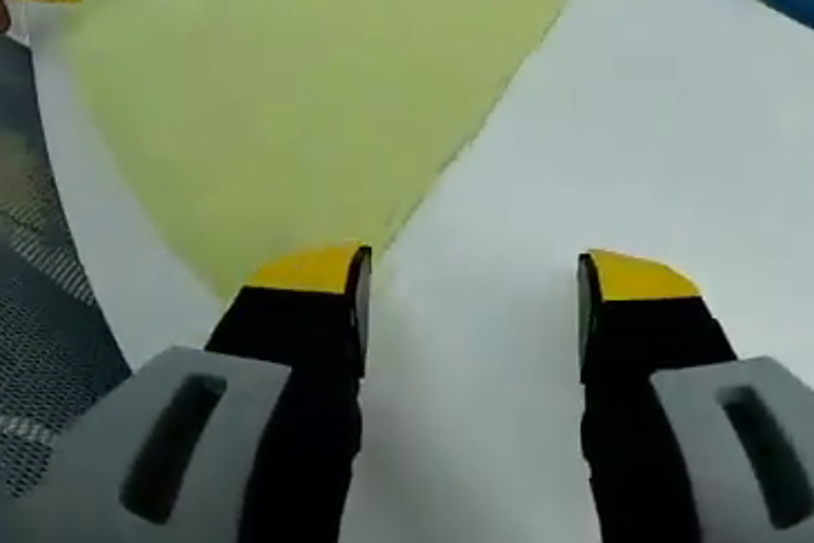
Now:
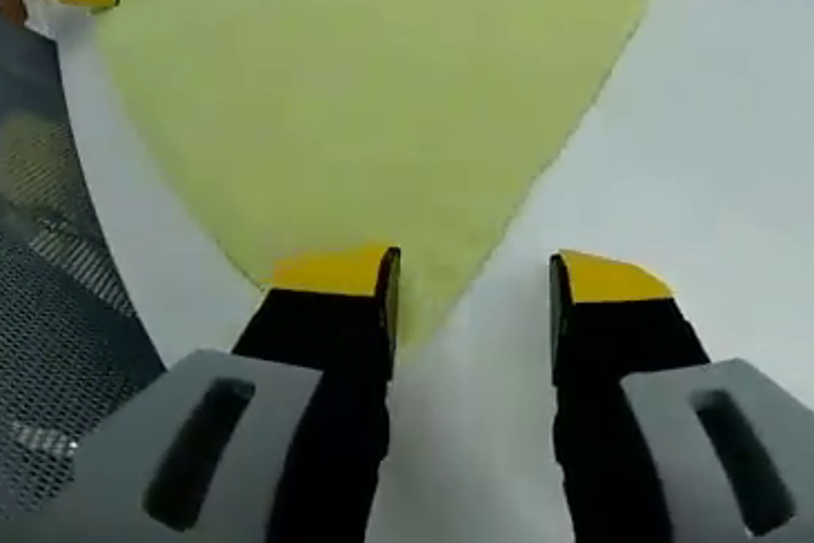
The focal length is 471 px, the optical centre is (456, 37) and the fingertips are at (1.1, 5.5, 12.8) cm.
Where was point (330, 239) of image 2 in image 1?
[271, 238]
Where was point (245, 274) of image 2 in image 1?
[199, 275]
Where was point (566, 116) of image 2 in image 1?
[469, 117]
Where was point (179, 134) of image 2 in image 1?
[139, 136]
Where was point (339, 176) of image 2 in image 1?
[280, 179]
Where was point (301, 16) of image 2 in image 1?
[251, 24]
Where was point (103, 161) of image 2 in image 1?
[71, 161]
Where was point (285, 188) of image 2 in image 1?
[233, 190]
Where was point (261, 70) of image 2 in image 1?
[214, 74]
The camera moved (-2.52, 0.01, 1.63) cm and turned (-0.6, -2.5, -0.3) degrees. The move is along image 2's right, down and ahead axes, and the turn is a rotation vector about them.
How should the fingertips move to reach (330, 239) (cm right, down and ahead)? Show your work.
In image 1: (271, 238)
Lens distortion: too large to triangulate
Depth by eye ≈ 14.1 cm
Right of the camera ≈ -4.2 cm
Down from the camera ≈ 6.6 cm
From the fingertips = (right, down, depth) - fingertips = (-4.2, 6.6, 14.1) - (1.1, 5.5, 12.8) = (-5.3, 1.1, 1.3) cm
Would the fingertips close on that exact spot? no
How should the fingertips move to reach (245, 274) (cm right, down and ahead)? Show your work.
In image 1: (199, 275)
Lens distortion: too large to triangulate
Depth by eye ≈ 13.9 cm
Right of the camera ≈ -7.4 cm
Down from the camera ≈ 8.4 cm
From the fingertips = (right, down, depth) - fingertips = (-7.4, 8.4, 13.9) - (1.1, 5.5, 12.8) = (-8.5, 2.9, 1.1) cm
Would the fingertips close on that exact spot? no
